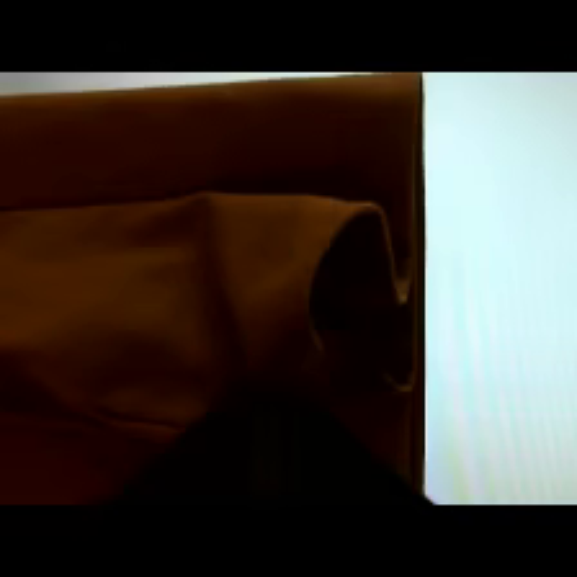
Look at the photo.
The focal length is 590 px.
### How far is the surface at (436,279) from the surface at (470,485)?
Approximately 83 millimeters

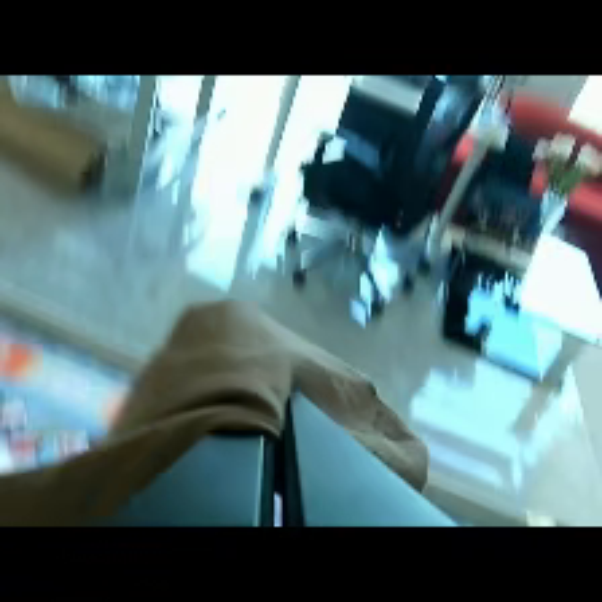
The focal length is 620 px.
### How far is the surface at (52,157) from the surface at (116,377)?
Approximately 1243 millimeters

